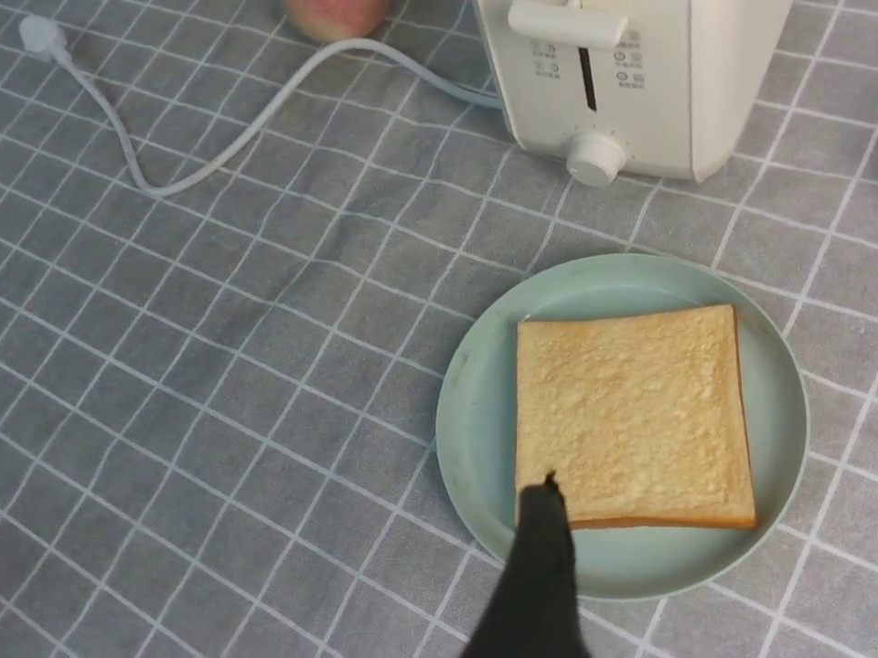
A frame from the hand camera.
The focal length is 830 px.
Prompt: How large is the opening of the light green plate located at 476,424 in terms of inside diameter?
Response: ~17.5 cm.

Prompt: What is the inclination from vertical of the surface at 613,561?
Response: ~83°.

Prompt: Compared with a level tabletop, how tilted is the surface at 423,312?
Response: ~0°.

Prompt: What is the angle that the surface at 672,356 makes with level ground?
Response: ~1°.

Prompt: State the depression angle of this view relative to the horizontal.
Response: ~58°.

